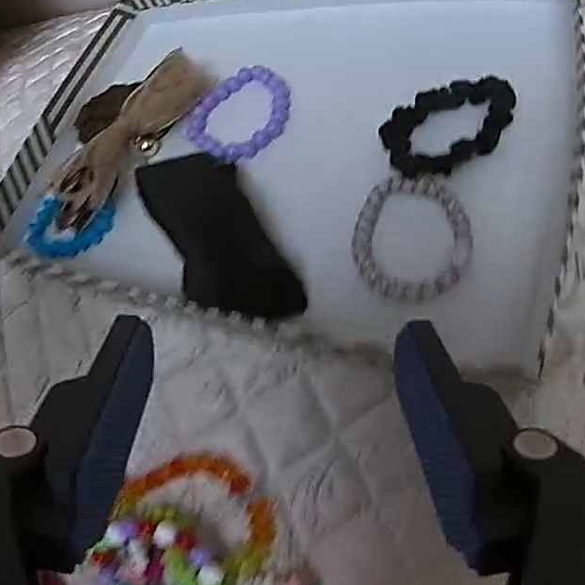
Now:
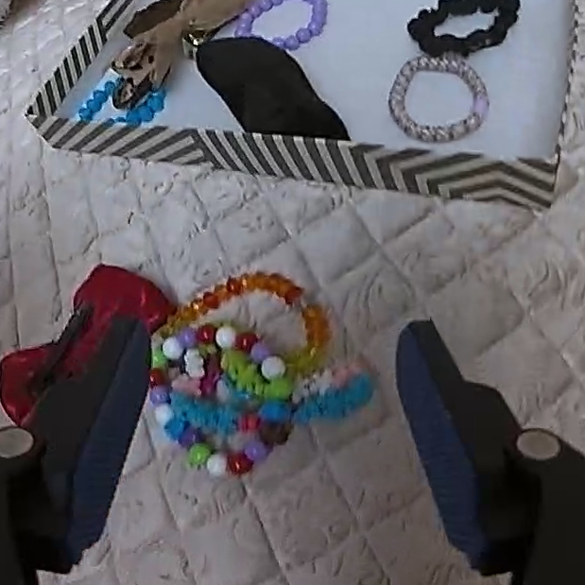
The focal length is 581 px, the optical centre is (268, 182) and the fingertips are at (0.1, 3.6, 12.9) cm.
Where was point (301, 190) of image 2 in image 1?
[252, 352]
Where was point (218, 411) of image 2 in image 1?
out of view
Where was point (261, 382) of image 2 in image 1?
out of view
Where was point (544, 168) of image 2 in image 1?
[529, 359]
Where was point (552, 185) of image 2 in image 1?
[539, 369]
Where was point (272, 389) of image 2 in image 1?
out of view
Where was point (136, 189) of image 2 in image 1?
[85, 330]
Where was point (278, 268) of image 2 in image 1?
[225, 448]
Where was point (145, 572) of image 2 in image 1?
out of view
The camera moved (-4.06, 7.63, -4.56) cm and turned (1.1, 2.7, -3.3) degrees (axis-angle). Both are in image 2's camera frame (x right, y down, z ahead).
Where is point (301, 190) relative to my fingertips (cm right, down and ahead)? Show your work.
Same point in image 1: (252, 352)
Lens distortion: small
Without the rotation = (252, 352) rotated by (-1.1, -2.7, 3.3) degrees = (214, 363)
Disparity in y = 363 - 190 = 173 px
Pixels from centre = 363 - 182 = 181 px
Depth = (focal length * move down - pixels from centre * move ahead) / disparity = (581 * 7.63 - 181 * (-4.56)) / 173 = (4433.03 - (-825.36)) / 173 = 5258.39 / 173 = 30.4 cm
Right of the camera = (x - centre x) * depth / focal length = (301 - 268) * 30.4 / 581 = 1.7 cm
Down from the camera = (y - centre y) * depth / focal length = (190 - 182) * 30.4 / 581 = 0.4 cm
From the fingertips = (right, down, depth) - fingertips = (1.7, 0.4, 30.4) - (0.1, 3.6, 12.9) = (1.6, -3.2, 17.5) cm
Between the fingers? no
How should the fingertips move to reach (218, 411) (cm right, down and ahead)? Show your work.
Same point in image 1: out of view, so can't triangulate
Estimated depth ≈ 22.4 cm
Right of the camera ≈ -2.1 cm
Down from the camera ≈ 9.4 cm
From the fingertips = (right, down, depth) - fingertips = (-2.1, 9.4, 22.4) - (0.1, 3.6, 12.9) = (-2.2, 5.8, 9.5) cm
Between the fingers? no
